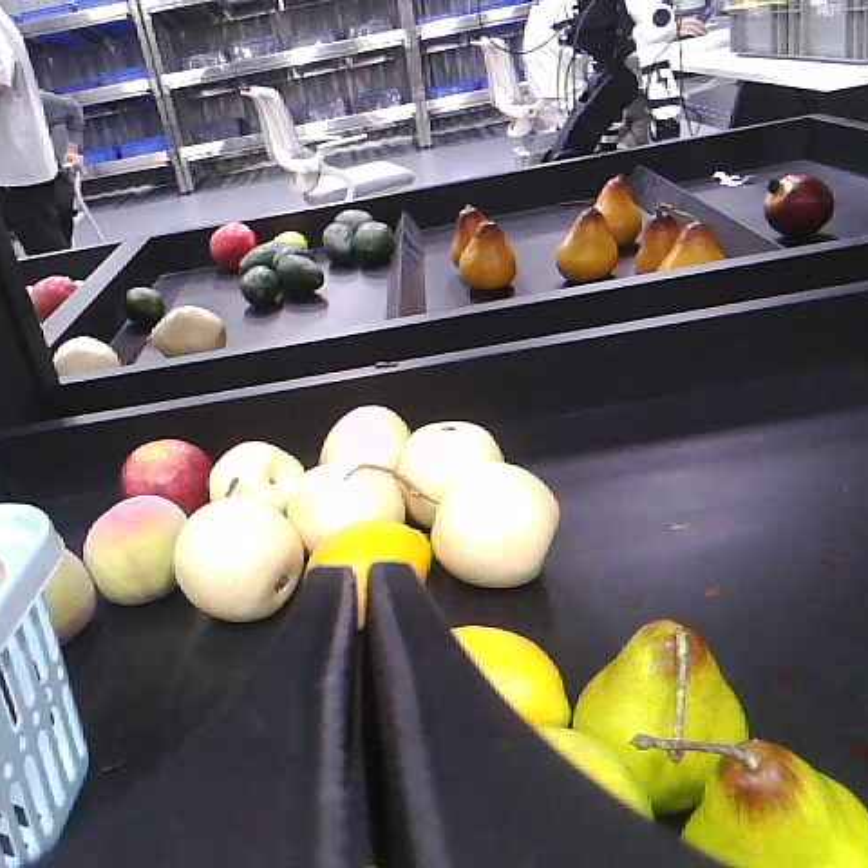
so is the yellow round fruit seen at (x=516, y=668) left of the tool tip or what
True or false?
false

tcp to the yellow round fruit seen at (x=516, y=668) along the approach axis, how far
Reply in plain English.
The gripper's remaining advance to be level with the yellow round fruit seen at (x=516, y=668) is 0.261 meters.

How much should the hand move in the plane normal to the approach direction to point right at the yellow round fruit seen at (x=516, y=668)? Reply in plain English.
To center the yellow round fruit seen at (x=516, y=668) on the tool axis, the gripper moves 0.082 meters right and 0.205 meters down.

